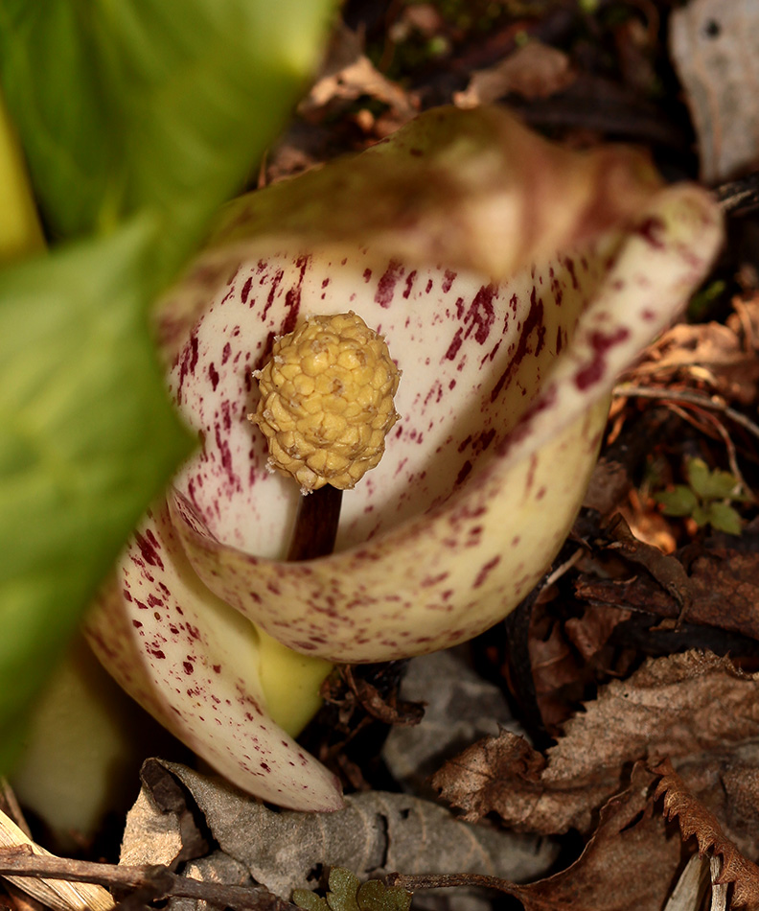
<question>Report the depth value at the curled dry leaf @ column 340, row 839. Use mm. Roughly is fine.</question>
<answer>213 mm</answer>
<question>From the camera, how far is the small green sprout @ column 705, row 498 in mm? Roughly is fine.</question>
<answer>255 mm</answer>
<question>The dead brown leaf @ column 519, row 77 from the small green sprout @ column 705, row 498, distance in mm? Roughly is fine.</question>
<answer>112 mm</answer>
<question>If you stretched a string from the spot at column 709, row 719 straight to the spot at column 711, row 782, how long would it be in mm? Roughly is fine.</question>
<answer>10 mm</answer>
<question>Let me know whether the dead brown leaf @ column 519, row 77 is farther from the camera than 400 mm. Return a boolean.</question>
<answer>false</answer>
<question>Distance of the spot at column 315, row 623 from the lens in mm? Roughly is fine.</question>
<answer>178 mm</answer>
